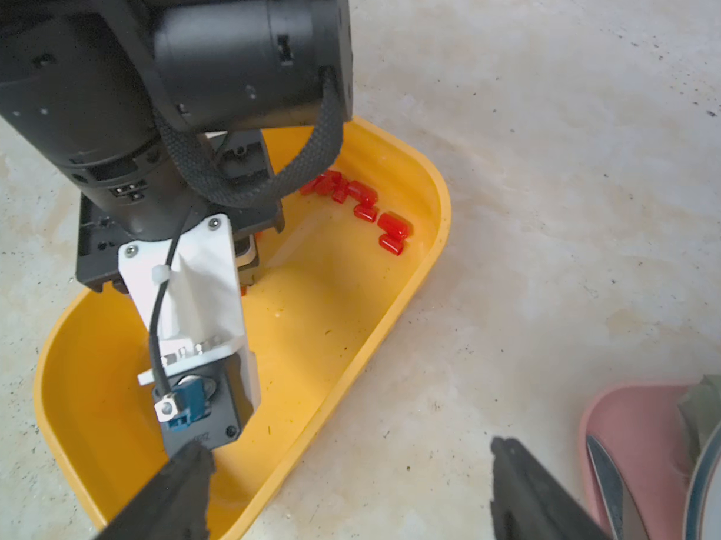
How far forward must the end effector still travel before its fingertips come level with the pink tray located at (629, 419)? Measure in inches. 3.4 inches
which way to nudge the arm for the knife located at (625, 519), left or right Right
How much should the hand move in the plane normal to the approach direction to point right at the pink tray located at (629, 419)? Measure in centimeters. 14.9 centimeters right; 9.8 centimeters down
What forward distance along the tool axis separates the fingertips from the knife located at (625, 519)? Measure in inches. 2.1 inches
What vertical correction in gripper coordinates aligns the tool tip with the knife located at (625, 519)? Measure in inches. 4.9 inches down
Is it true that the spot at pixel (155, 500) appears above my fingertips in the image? No
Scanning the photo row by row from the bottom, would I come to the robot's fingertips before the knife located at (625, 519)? No
